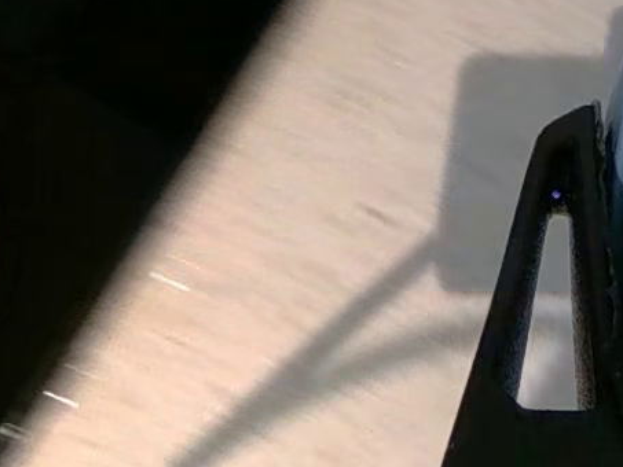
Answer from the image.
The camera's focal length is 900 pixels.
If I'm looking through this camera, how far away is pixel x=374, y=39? 22.7 centimeters
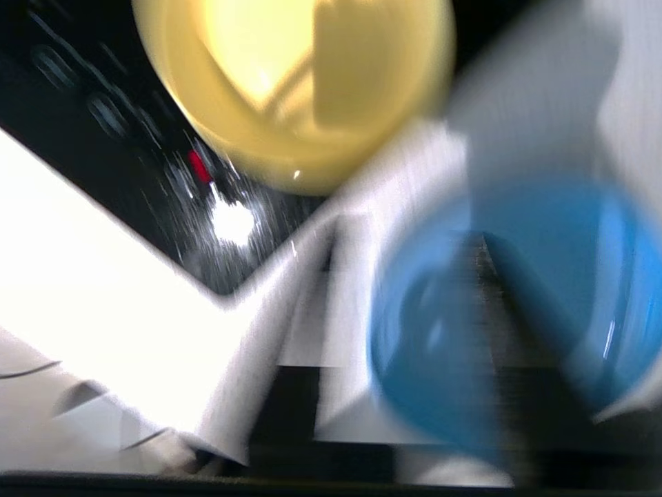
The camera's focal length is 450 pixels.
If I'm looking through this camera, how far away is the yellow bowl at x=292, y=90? 20.6 centimeters
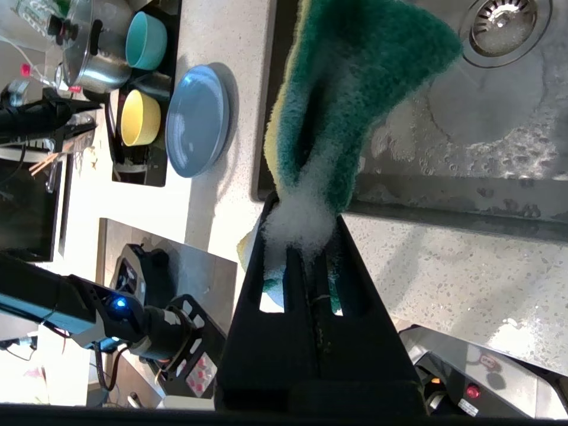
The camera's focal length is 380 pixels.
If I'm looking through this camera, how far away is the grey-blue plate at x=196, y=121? 72.5 centimeters
